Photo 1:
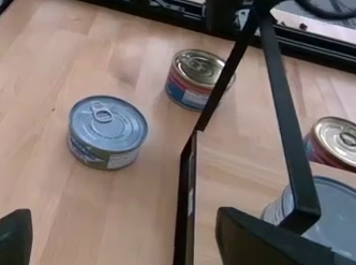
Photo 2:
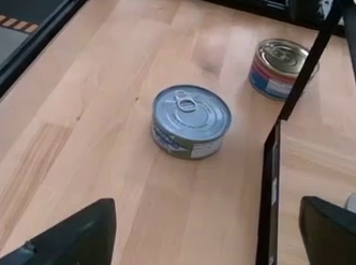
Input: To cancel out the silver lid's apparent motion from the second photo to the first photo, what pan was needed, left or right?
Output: left
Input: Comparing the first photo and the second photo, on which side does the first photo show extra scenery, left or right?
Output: right
